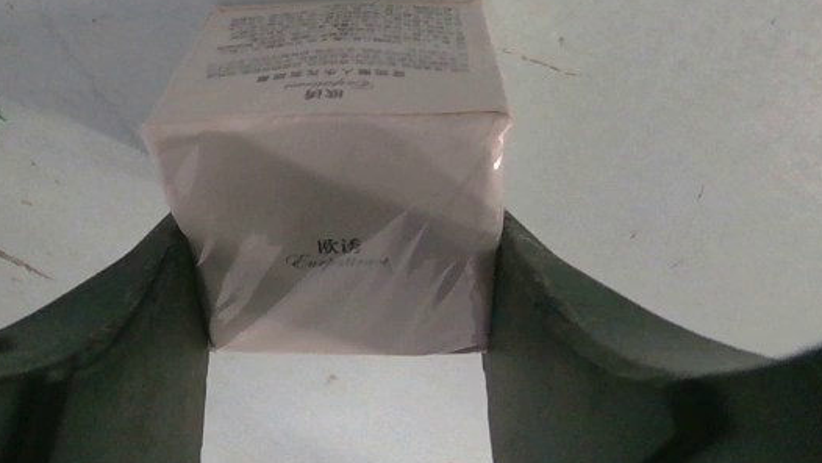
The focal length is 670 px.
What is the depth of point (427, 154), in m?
0.10
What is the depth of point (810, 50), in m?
0.14
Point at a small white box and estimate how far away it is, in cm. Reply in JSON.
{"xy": [328, 122], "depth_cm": 10.4}
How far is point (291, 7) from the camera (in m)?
0.14
